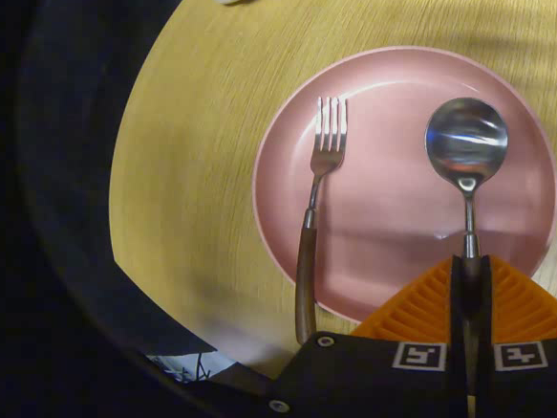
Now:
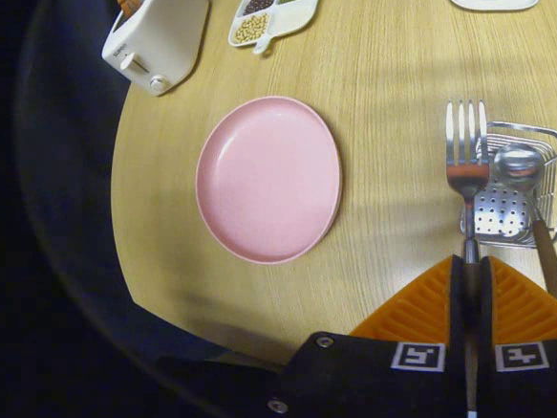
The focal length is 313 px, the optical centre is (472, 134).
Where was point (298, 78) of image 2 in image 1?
[474, 32]
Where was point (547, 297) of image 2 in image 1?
on the gripper
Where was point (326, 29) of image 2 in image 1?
out of view
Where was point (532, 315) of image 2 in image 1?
on the gripper
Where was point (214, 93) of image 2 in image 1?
[316, 19]
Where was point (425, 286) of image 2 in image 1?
on the gripper
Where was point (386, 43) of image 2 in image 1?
out of view
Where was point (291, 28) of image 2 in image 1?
out of view
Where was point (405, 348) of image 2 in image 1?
on the gripper
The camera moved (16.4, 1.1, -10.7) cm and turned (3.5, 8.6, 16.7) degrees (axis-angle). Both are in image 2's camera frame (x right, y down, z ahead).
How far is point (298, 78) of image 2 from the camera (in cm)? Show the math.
Same point in image 1: (474, 32)
Lens distortion: too large to triangulate
Depth ≈ 35.5 cm
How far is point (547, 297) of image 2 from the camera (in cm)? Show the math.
Same point in image 1: it moves with the camera, so can't triangulate
Depth ≈ 9.9 cm
